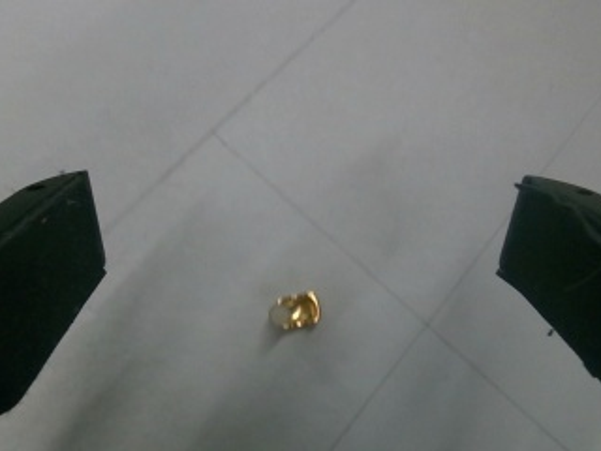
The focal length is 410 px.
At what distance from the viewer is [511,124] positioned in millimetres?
147

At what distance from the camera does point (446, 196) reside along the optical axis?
138 millimetres

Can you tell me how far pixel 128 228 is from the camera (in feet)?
0.398

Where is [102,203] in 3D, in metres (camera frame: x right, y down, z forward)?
(-0.061, -0.007, 0.122)

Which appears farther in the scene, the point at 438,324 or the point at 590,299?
the point at 438,324

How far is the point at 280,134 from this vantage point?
0.135 metres

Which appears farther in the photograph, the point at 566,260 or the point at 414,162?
the point at 414,162

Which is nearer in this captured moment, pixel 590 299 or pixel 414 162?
pixel 590 299

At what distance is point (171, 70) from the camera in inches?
5.33

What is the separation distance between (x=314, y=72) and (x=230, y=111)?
0.108ft

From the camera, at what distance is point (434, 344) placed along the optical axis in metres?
0.126

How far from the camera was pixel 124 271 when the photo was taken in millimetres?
118

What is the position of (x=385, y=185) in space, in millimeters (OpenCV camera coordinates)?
(28, -13, 136)

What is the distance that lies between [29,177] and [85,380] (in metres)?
0.064

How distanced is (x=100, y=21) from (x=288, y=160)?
0.081m

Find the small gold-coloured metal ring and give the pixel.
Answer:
(295,311)

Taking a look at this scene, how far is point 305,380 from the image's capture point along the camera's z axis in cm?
11.8
